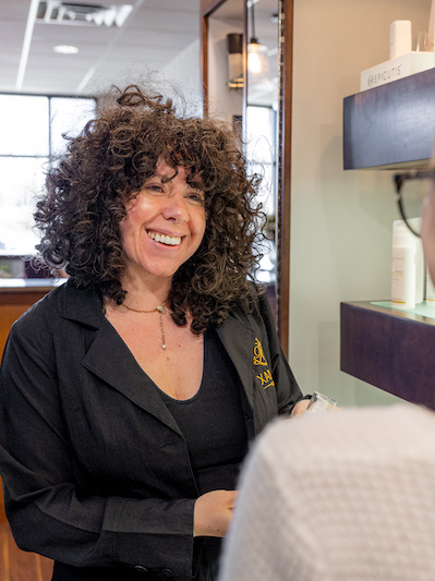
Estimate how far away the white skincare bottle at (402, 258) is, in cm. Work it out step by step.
Edge pixels: (404, 223), (402, 307)
Actual size ≈ 25.0 cm
Size in pixels = √((404 − 402)² + (307 − 223)²) = 84 px
Focal length ≈ 710 px
Depth = focal length × actual size ÷ size in pixels = 710 × 25.0 ÷ 84 = 211.3 cm
